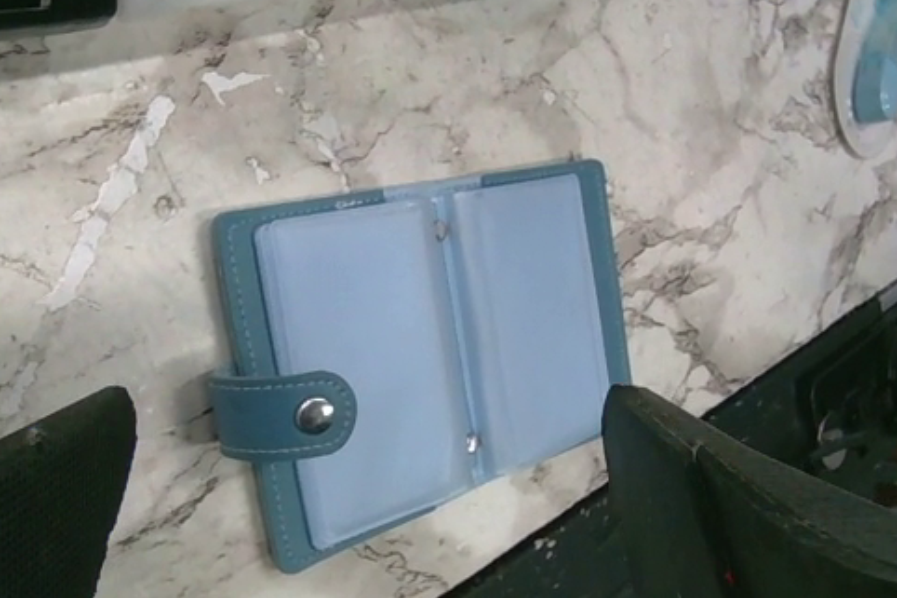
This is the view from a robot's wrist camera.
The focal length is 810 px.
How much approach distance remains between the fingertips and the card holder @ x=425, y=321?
7.6 centimetres
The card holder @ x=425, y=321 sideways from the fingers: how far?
right: 1.3 centimetres
